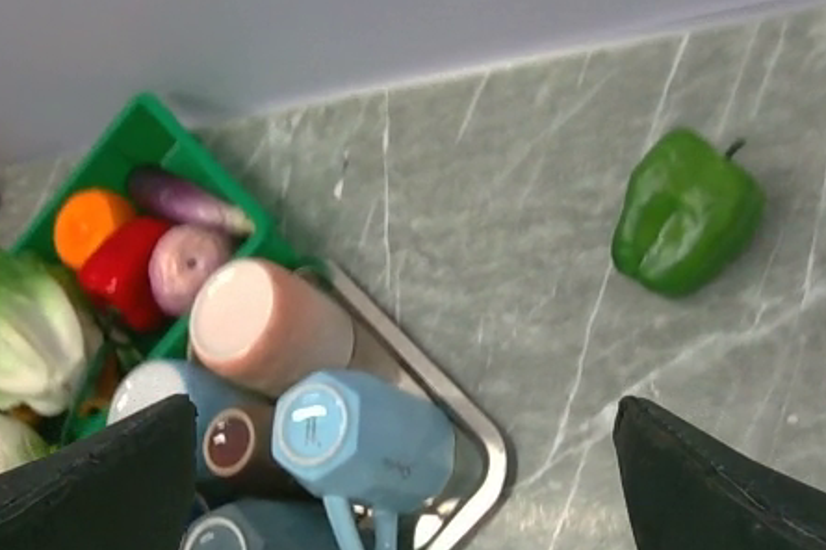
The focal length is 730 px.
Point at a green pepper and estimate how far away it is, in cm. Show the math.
Position in the image: (691, 214)
Opposite edges: (663, 294), (712, 148)
Apparent size = √((712 − 663)² + (294 − 148)²) = 154 px
Physical size ≈ 8.6 cm
Distance from the camera = focal length × physical size / apparent size = 730 × 8.6 / 154 = 40.8 cm
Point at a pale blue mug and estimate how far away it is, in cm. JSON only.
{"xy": [357, 439], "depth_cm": 39.9}
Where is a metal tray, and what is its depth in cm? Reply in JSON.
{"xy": [477, 485], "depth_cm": 47.3}
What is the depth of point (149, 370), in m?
0.508
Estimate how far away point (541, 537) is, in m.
0.448
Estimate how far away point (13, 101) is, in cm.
71.2
